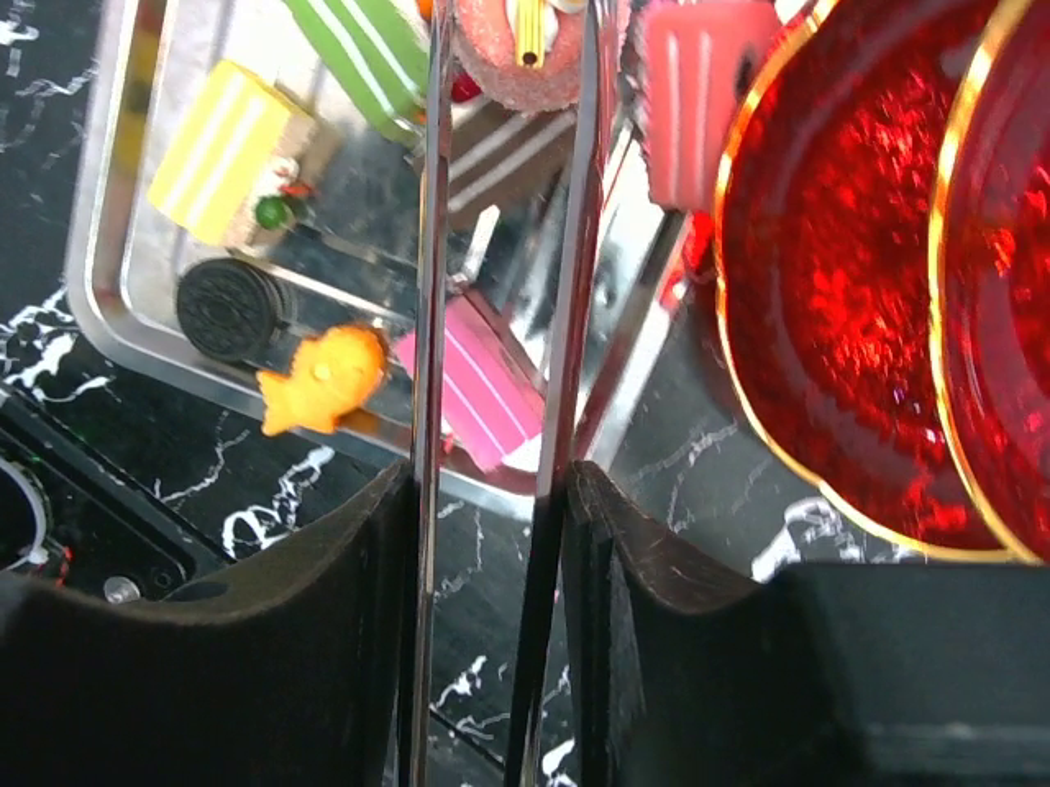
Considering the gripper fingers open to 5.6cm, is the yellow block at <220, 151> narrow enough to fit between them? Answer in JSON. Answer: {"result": true}
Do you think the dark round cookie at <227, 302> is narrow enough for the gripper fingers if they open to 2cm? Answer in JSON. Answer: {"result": false}
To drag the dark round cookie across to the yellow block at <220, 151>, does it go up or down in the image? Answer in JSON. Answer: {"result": "up"}
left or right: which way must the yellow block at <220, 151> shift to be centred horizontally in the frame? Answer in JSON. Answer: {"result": "right"}
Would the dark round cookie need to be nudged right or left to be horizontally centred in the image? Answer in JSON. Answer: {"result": "right"}
